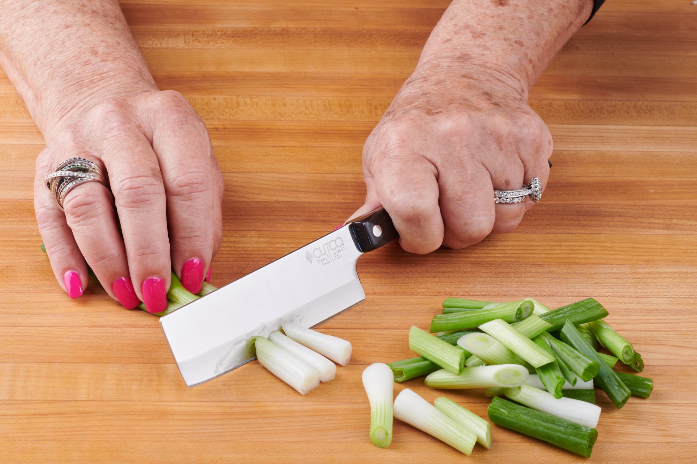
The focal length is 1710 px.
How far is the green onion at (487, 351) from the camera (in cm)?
77.8
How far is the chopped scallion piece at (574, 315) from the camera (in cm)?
79.5
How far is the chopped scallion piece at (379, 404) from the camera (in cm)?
76.0
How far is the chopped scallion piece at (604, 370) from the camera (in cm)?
77.3
